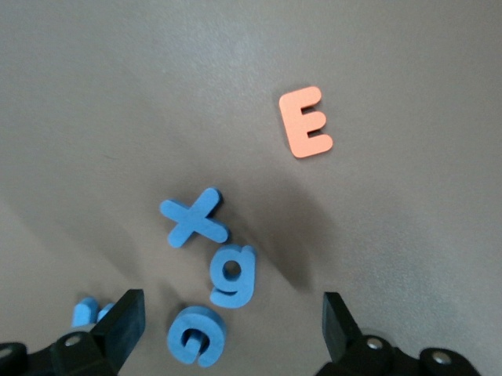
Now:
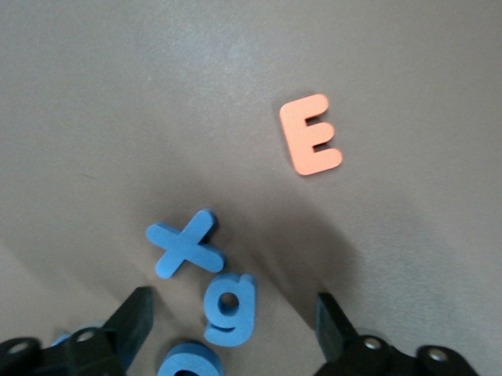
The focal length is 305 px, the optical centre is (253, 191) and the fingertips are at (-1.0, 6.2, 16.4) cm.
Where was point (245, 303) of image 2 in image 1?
[247, 270]
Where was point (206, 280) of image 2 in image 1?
[212, 250]
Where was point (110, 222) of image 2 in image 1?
[129, 198]
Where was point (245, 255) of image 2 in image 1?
[247, 229]
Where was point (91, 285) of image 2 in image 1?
[111, 254]
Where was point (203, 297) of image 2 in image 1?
[209, 264]
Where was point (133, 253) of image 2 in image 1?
[148, 226]
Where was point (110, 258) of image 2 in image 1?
[128, 230]
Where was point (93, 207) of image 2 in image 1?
[113, 184]
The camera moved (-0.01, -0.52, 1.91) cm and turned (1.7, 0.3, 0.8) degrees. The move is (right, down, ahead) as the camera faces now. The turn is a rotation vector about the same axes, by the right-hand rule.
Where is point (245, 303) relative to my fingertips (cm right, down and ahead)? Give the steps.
In image 1: (247, 270)
Lens distortion: small
With the camera's turn undone = (247, 270) rotated by (-1.7, -0.3, -0.8) degrees = (247, 280)
Parallax in y = 280 - 303 = -23 px
Pixels from centre = 280 - 191 = 89 px
Depth = (focal length · move down - pixels from centre · move ahead) / parallax = (305 · (-0.52) - 89 · 1.91) / (-23) = (-158.6 - 169.99) / (-23) = -328.59 / (-23) = 14.3 cm
Right of the camera = (x - centre x) · depth / focal length = (245 - 253) · 14.3 / 305 = -0.4 cm
Down from the camera = (y - centre y) · depth / focal length = (303 - 191) · 14.3 / 305 = 5.3 cm
From the fingertips = (right, down, depth) - fingertips = (-0.4, 5.3, 14.3) - (-1.0, 6.2, 16.4) = (0.6, -0.9, -2.1) cm
Is that point where the fingertips would close? maybe
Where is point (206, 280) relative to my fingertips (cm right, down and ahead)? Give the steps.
In image 1: (212, 250)
Lens distortion: small
With the camera's turn undone = (212, 250) rotated by (-1.7, -0.3, -0.8) degrees = (211, 260)
Parallax in y = 260 - 280 = -20 px
Pixels from centre = 260 - 191 = 69 px
Depth = (focal length · move down - pixels from centre · move ahead) / parallax = (305 · (-0.52) - 69 · 1.91) / (-20) = (-158.6 - 131.79) / (-20) = -290.39 / (-20) = 14.5 cm
Right of the camera = (x - centre x) · depth / focal length = (206 - 253) · 14.5 / 305 = -2.2 cm
Down from the camera = (y - centre y) · depth / focal length = (280 - 191) · 14.5 / 305 = 4.2 cm
From the fingertips = (right, down, depth) - fingertips = (-2.2, 4.2, 14.5) - (-1.0, 6.2, 16.4) = (-1.2, -2.0, -1.9) cm
Is that point where the fingertips would close? no
